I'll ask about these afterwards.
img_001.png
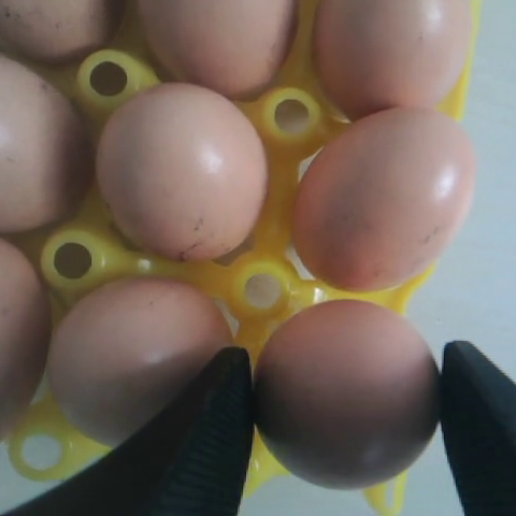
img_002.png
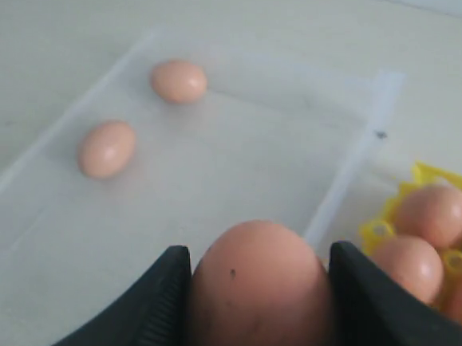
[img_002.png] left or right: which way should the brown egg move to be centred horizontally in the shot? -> right
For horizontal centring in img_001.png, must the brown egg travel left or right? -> left
